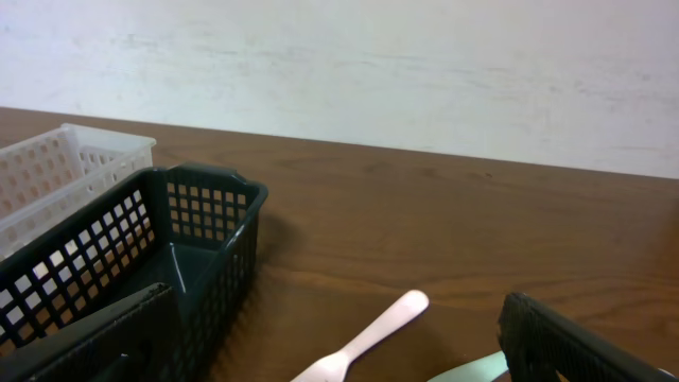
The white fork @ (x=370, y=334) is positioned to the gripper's right.
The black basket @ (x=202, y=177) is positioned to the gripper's left.
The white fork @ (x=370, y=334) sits 28cm from the camera.
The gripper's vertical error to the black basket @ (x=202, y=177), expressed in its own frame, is 5cm down.
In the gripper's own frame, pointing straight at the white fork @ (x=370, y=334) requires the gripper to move down.
